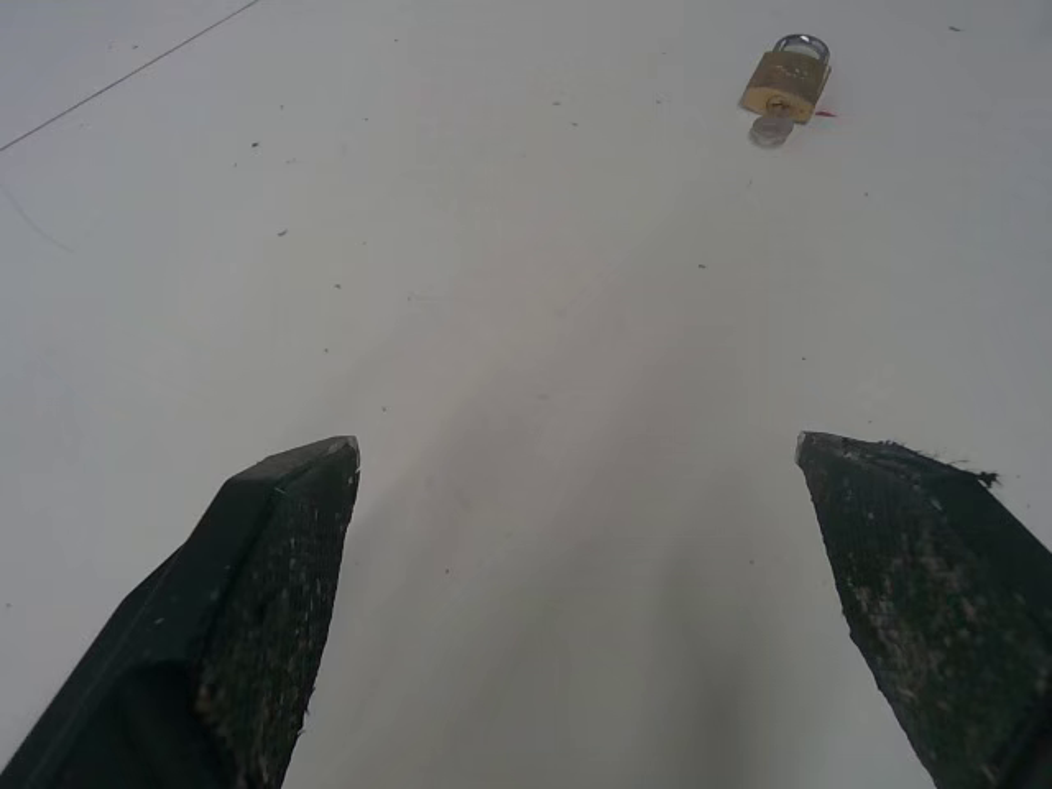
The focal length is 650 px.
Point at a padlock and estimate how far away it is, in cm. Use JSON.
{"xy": [786, 83], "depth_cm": 20.7}
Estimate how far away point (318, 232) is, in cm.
19.3
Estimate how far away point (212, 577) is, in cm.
6.2
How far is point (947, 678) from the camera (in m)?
0.068
